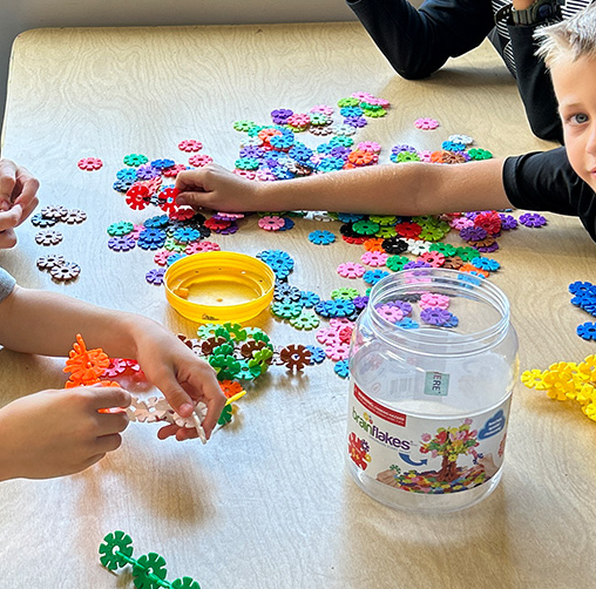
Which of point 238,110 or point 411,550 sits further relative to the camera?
point 238,110

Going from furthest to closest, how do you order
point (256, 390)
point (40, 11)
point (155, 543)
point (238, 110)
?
point (40, 11) → point (238, 110) → point (256, 390) → point (155, 543)

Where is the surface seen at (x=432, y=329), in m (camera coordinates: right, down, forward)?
(0.14, 0.04, 1.22)

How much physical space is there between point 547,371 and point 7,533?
0.58 meters

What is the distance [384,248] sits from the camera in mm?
1469

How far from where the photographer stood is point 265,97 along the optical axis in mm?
1921

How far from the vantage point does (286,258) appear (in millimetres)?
1424

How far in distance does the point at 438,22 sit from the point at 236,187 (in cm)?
69

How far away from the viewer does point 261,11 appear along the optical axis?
7.76 feet

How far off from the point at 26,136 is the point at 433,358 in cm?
90

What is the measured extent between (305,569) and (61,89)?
1.20m

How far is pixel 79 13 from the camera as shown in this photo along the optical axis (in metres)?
2.32

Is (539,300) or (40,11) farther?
(40,11)

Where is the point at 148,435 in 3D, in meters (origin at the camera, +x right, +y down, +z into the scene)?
(-0.15, 0.14, 1.13)

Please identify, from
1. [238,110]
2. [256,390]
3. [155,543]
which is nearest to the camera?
[155,543]

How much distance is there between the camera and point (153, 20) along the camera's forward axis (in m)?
2.34

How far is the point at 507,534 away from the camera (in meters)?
1.02

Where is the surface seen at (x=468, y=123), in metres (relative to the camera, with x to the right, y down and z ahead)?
(0.28, -0.28, 1.84)

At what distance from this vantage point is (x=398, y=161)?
1.68m

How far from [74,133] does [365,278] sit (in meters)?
0.62

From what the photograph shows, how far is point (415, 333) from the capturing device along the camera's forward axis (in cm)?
106

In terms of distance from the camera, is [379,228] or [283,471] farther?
[379,228]

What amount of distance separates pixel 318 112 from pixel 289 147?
17 centimetres
